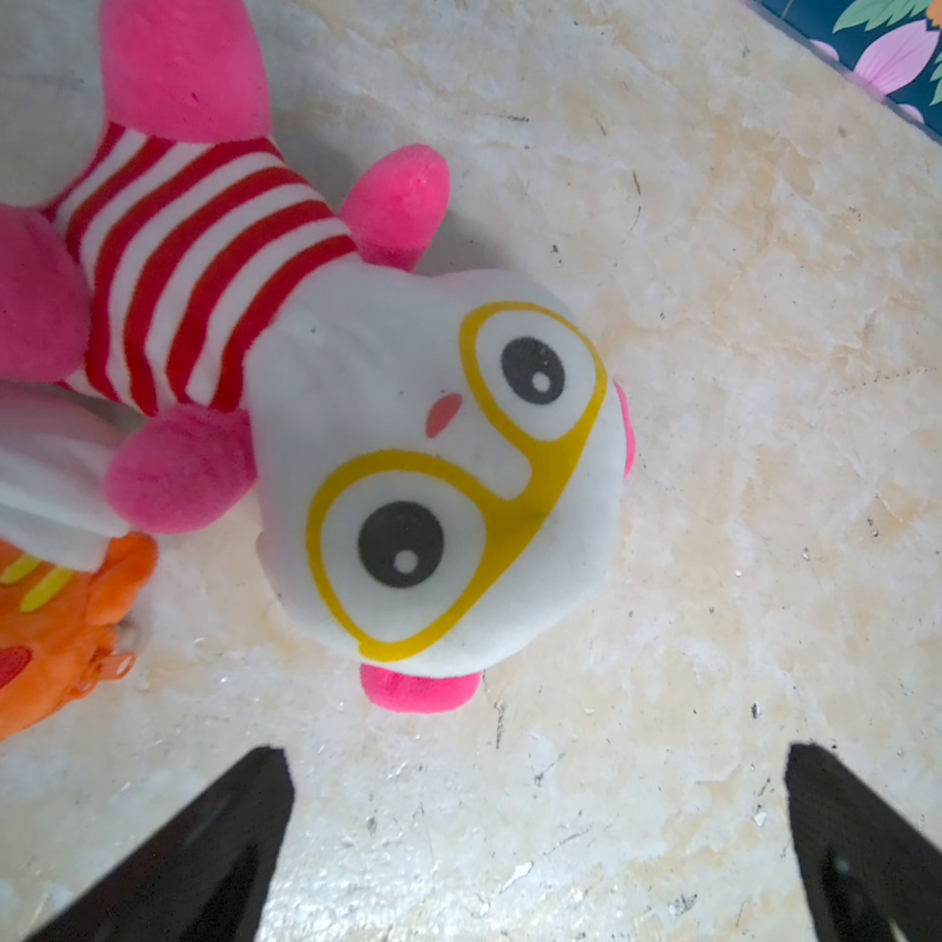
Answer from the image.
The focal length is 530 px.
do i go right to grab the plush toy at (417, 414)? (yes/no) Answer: No
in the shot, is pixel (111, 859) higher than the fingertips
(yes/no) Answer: No
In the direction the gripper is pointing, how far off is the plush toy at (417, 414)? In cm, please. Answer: 6
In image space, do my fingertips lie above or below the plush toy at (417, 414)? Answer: Below
